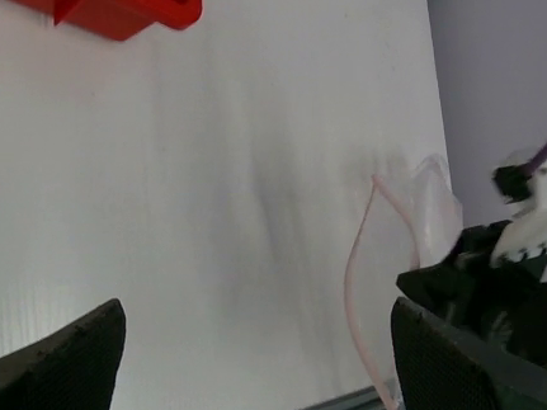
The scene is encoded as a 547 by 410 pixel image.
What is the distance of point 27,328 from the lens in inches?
11.48

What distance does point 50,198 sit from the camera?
0.320 m

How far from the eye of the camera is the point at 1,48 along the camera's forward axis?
1.035 feet

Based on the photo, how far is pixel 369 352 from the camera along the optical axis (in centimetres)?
57.3

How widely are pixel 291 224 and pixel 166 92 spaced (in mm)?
180

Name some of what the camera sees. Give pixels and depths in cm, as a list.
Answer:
- pink zipper (359, 282): 58.6 cm

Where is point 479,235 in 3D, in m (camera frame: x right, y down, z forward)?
(0.146, 0.022, 0.353)

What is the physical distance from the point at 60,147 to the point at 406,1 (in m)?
0.700

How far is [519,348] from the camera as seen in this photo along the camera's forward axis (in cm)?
28.0

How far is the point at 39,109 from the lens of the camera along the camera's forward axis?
32.7 centimetres

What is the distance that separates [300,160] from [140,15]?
0.241 meters

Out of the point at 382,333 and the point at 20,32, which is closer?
the point at 20,32

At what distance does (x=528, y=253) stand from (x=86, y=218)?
0.973ft

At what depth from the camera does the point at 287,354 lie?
1.537 feet

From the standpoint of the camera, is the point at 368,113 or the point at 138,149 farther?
the point at 368,113

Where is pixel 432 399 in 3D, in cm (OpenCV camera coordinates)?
(3.6, 4.4, 11.1)

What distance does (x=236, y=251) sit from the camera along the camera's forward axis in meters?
0.442

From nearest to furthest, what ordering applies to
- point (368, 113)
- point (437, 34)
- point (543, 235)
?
point (543, 235) < point (368, 113) < point (437, 34)
